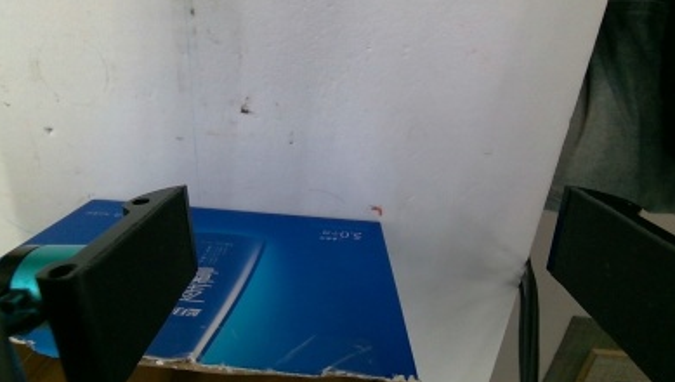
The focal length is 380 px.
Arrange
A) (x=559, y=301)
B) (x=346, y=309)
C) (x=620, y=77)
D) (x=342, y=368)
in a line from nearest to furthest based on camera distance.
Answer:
(x=342, y=368), (x=346, y=309), (x=620, y=77), (x=559, y=301)

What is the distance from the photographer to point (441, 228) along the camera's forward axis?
326 mm

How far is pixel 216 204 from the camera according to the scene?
311 millimetres

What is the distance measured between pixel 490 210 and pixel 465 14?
0.16 m

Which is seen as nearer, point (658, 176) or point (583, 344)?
point (658, 176)

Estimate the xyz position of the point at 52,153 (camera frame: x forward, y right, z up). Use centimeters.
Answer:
(29.3, -22.4, 2.9)

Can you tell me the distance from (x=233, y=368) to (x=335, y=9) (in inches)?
9.16

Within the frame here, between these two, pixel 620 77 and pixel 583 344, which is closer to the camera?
pixel 620 77

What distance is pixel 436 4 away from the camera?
10.38 inches

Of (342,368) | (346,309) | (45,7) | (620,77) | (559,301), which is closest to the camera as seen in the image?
(342,368)

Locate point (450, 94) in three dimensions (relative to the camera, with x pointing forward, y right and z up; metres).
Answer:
(0.286, 0.086, 0.073)

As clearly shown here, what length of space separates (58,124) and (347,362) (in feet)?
0.91

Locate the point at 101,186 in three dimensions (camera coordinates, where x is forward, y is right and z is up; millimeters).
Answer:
(304, -192, 4)

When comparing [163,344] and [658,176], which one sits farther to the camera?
[658,176]

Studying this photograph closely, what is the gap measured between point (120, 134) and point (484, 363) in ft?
1.31

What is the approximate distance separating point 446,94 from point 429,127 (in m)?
0.03

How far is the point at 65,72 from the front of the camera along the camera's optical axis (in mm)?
272

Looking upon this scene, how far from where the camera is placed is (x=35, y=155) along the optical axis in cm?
29.3

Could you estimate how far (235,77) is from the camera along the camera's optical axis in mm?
277

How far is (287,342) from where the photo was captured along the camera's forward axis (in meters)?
0.19

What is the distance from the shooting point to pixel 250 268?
24.0 centimetres

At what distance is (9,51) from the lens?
0.27 m
